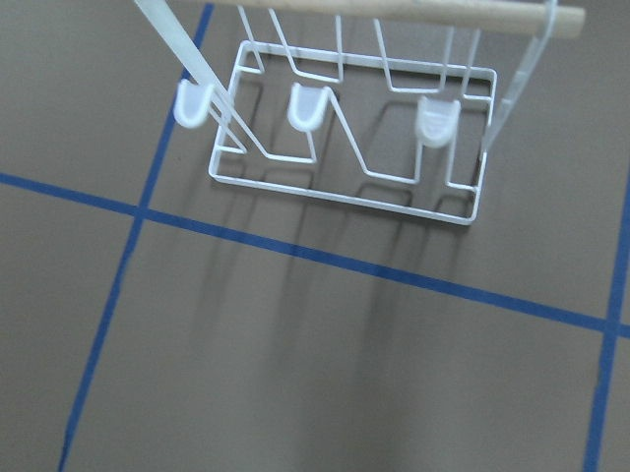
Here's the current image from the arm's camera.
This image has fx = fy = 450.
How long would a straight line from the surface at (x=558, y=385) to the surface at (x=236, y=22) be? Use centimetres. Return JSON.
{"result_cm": 42.3}
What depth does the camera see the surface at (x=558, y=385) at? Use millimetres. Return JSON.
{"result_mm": 340}
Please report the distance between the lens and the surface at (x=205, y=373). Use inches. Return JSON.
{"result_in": 15.0}
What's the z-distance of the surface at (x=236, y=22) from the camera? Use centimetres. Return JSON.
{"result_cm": 44.1}
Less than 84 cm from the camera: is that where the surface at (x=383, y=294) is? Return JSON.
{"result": true}
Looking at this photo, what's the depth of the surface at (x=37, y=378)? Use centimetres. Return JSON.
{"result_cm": 40.2}
